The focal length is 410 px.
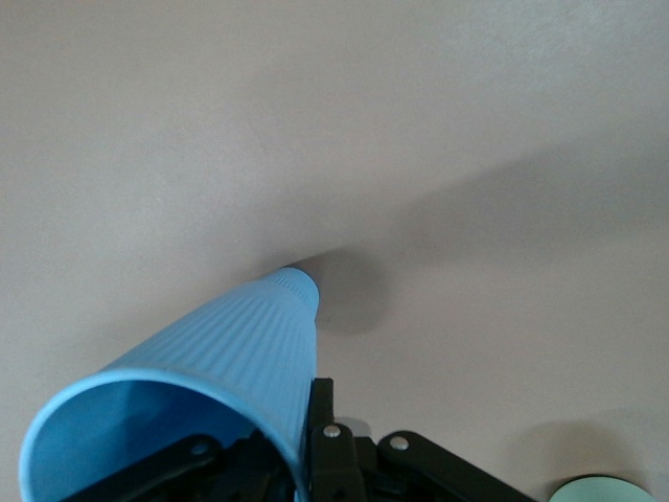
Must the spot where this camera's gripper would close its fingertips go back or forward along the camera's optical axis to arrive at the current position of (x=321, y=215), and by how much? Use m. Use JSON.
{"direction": "forward", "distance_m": 0.182}

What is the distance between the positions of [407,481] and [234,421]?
0.10 m

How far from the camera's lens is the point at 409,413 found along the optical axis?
15.64 inches

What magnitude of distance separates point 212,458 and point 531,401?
1.131 feet

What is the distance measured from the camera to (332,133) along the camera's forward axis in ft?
1.06

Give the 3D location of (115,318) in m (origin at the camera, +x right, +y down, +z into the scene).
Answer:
(-0.233, 0.069, 0.422)

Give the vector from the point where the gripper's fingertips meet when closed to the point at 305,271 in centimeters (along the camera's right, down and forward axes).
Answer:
(-1.7, -4.3, 20.1)

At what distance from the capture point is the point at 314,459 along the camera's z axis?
0.326 feet

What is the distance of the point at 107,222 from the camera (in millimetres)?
385

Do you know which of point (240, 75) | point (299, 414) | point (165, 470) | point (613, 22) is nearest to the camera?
point (165, 470)

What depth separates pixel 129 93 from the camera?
0.34 meters

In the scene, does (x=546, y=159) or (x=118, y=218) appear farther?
(x=118, y=218)

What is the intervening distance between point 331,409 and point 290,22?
11.09 inches

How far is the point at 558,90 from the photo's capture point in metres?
0.28

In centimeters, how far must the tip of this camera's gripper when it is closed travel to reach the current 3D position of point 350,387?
24.7

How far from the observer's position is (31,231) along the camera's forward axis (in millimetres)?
405

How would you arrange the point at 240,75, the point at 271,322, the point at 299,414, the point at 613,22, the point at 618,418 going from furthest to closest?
1. the point at 618,418
2. the point at 240,75
3. the point at 613,22
4. the point at 271,322
5. the point at 299,414

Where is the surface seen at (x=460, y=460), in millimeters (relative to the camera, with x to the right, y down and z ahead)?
(32, 53, 103)

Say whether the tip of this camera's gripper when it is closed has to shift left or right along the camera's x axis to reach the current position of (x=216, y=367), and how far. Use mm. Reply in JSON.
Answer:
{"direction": "left", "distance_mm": 22}

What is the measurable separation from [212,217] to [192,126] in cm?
7.9

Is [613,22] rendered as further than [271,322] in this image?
Yes

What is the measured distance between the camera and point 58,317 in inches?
17.16

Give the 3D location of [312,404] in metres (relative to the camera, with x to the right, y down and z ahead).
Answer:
(-0.009, 0.051, 0.137)

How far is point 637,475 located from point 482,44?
0.40m

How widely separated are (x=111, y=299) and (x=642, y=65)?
1.618 ft

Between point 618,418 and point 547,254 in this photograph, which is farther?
point 618,418

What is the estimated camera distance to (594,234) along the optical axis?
0.31m
